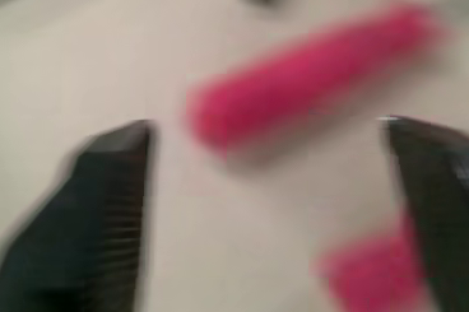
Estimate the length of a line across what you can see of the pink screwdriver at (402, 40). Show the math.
True span ≈ 1.9 cm
Edge pixels: (388, 8), (411, 59)
Span in pixels = √((411 - 388)² + (59 - 8)²) = 56 px
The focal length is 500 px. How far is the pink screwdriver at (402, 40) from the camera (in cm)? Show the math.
Depth = focal length × true span / span in pixels = 500 × 1.9 / 56 = 17.0 cm
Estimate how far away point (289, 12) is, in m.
0.183
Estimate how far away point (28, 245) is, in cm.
6.7
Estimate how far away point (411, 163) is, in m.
0.091
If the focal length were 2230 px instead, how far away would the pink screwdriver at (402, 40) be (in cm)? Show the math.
Depth = focal length × true span / span in pixels = 2230 × 1.9 / 56 = 75.7 cm
